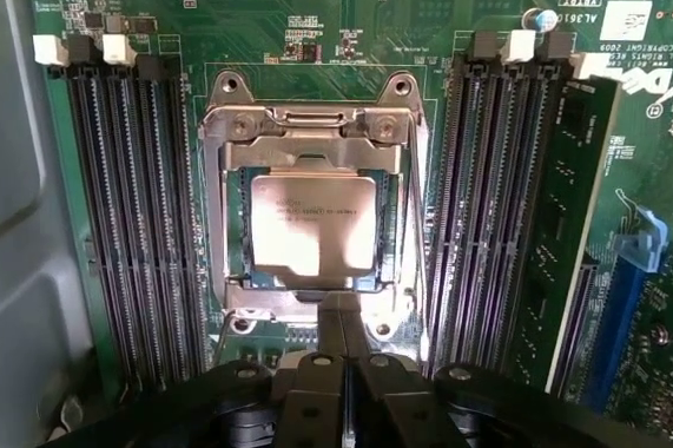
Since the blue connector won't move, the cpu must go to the right in the image to meet it.
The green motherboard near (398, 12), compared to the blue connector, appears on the left side in the image.
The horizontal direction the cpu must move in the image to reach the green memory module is right.
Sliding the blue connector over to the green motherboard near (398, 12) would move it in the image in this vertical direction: up.
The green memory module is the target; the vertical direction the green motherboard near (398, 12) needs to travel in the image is down.
